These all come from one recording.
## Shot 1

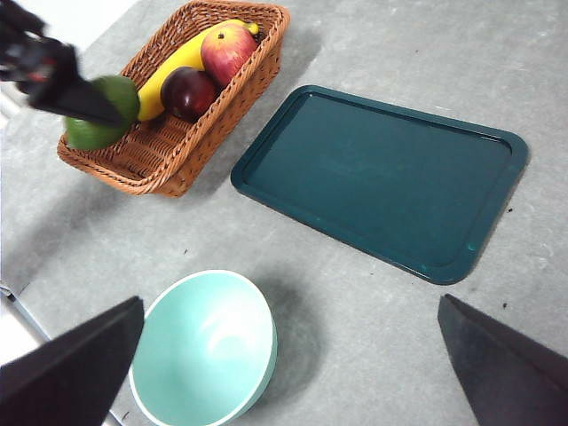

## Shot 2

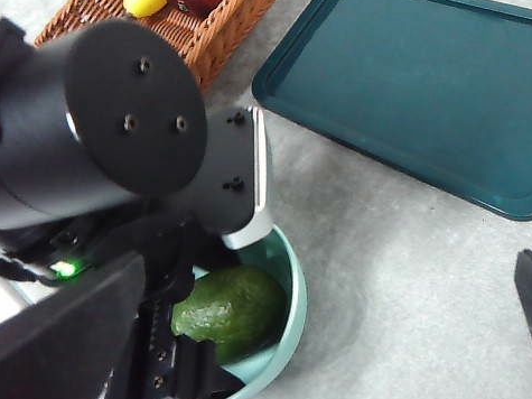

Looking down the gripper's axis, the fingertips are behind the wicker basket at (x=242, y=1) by three hundred sixty-five millimetres.
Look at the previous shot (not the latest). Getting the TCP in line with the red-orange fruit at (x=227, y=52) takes seventy-five millimetres to the left and seventy-six millimetres up.
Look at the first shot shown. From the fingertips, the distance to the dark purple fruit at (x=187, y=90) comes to four hundred four millimetres.
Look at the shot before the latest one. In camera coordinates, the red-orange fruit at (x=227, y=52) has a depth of four hundred seventy-five millimetres.
